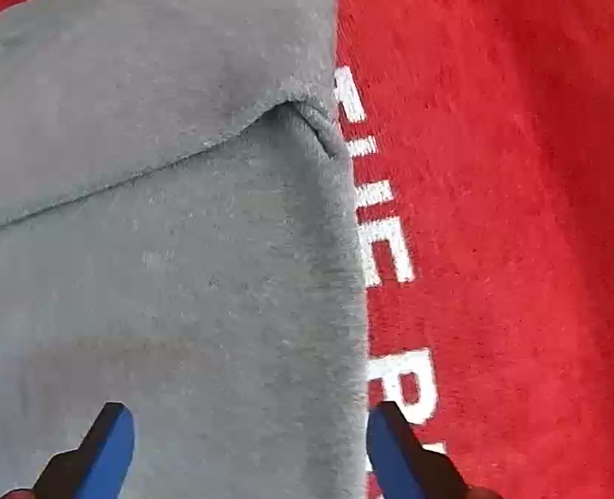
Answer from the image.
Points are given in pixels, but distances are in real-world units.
distance between the point at (185, 384) and the point at (432, 70) - 18.0 cm
depth of the point at (198, 486) - 18.2 cm
sensor-to-point at (185, 384) distance - 19.1 cm
range the point at (351, 11) to the point at (198, 486) - 23.7 cm
the point at (15, 256) to the point at (11, 122) dist - 10.1 cm
depth to the point at (15, 256) - 24.9 cm
depth excess of the point at (11, 122) over the point at (480, 371) - 9.9 cm
